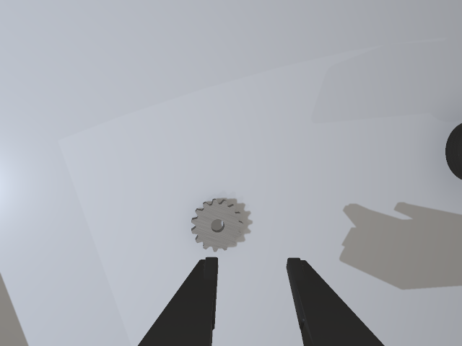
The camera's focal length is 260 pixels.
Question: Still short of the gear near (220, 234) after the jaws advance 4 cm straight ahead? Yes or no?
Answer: Yes

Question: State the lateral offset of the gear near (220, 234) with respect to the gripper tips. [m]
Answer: Left by 0.019 m

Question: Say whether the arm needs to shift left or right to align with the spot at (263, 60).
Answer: Right

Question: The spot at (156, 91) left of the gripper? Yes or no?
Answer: Yes

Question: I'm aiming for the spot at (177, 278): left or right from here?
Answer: Left

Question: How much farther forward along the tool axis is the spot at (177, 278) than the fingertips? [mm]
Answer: Approx. 64 mm

